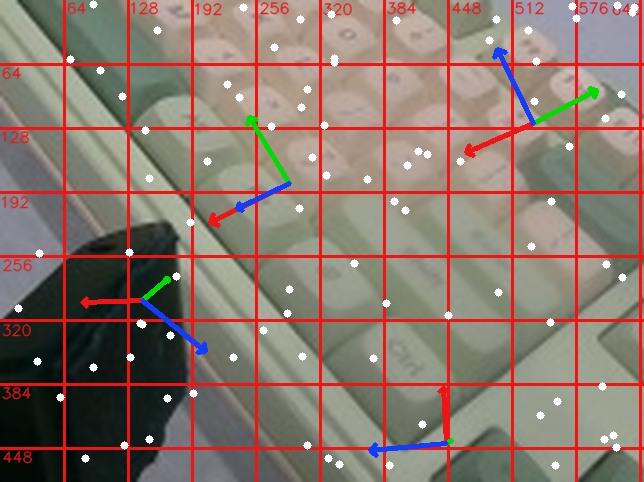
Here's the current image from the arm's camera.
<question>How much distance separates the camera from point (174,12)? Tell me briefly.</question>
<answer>The depth is 7.9 inches.</answer>
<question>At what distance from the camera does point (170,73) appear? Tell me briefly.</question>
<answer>Roughly 7.3 inches.</answer>
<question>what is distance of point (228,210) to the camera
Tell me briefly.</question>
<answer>Close to 6.5 inches.</answer>
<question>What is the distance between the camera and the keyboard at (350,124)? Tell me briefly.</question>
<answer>That's 7.4 inches.</answer>
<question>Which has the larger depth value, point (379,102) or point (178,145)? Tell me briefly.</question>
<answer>Probably point (379,102).</answer>
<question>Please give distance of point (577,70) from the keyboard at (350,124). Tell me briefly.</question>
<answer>Around 3.0 inches.</answer>
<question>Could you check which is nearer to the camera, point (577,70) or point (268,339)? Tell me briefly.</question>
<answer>Point (268,339) is nearer.</answer>
